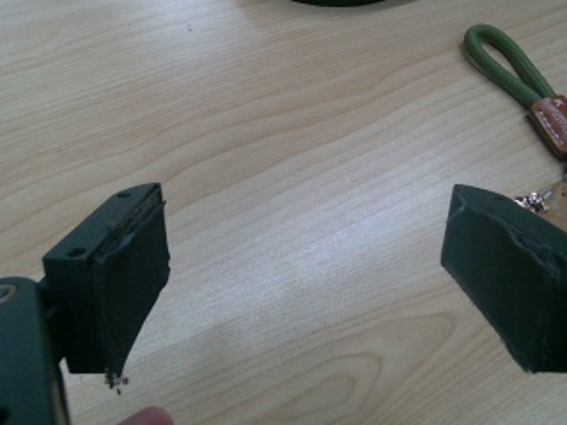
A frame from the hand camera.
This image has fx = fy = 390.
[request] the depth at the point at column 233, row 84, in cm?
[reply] 21.3 cm
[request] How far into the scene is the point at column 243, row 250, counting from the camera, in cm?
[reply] 17.2 cm
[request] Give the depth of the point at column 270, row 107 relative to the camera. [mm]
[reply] 207 mm
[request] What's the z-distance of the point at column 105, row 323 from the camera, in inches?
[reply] 2.9 in
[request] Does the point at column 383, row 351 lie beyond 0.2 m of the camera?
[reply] nope
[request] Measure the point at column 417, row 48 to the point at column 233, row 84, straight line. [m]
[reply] 0.115 m
